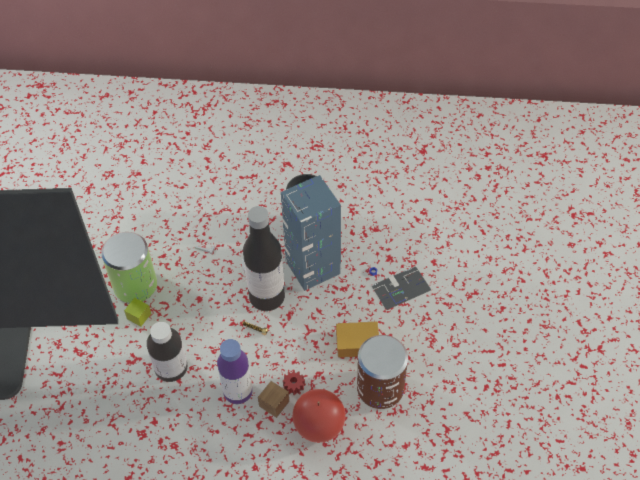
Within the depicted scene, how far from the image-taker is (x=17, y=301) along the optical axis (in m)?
1.48

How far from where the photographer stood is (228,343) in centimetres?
145.6

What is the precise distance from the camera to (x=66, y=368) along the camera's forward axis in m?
1.59

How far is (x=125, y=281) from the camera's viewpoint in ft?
5.25

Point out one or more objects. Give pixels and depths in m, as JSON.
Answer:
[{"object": "bottle", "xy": [263, 263], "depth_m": 1.532}, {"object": "card", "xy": [401, 288], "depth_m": 1.669}]

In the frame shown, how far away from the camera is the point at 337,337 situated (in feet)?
5.21

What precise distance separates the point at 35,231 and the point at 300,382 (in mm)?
474

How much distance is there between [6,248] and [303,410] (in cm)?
48.2

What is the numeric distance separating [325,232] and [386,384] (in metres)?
0.26

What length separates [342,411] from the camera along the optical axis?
4.871ft

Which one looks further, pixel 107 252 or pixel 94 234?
pixel 94 234

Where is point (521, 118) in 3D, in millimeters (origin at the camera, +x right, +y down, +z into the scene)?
(379, -229, 1880)

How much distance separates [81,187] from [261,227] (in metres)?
0.48

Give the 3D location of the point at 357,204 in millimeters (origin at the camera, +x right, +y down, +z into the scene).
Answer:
(66, -63, 1770)

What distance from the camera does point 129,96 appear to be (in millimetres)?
1925

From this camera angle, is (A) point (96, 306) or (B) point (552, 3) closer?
(A) point (96, 306)

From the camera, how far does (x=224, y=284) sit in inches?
66.10

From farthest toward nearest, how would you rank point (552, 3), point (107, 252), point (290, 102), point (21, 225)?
1. point (290, 102)
2. point (552, 3)
3. point (107, 252)
4. point (21, 225)
